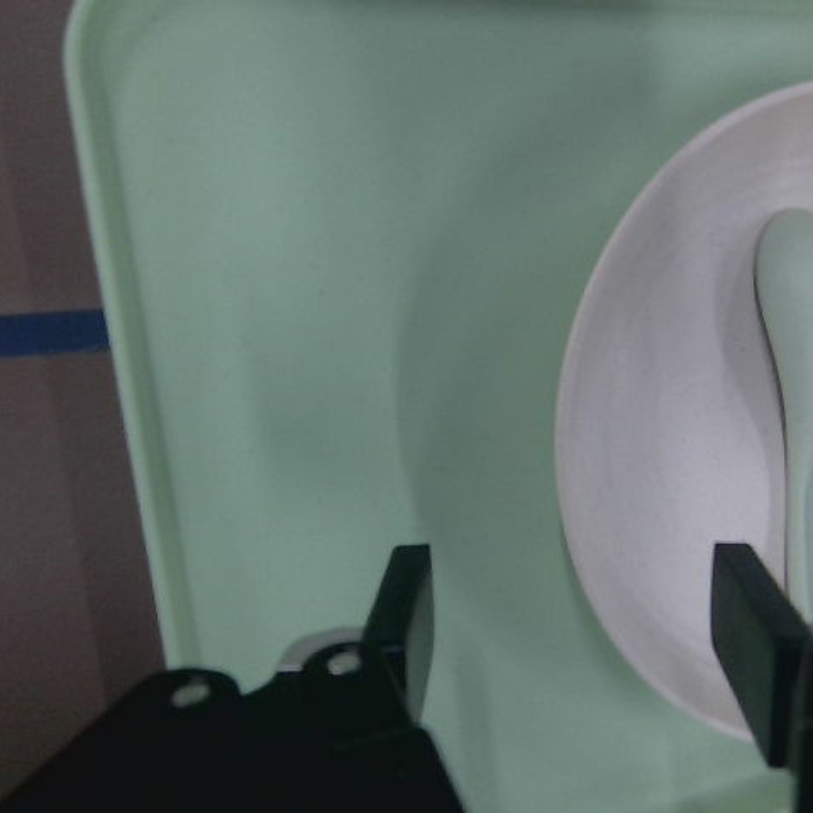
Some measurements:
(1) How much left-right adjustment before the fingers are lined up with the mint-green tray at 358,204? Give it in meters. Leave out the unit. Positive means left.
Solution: 0.050
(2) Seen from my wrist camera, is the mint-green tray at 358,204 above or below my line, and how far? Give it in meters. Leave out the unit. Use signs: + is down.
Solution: -0.078
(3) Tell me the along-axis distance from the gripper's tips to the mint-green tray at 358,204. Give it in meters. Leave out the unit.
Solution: 0.043
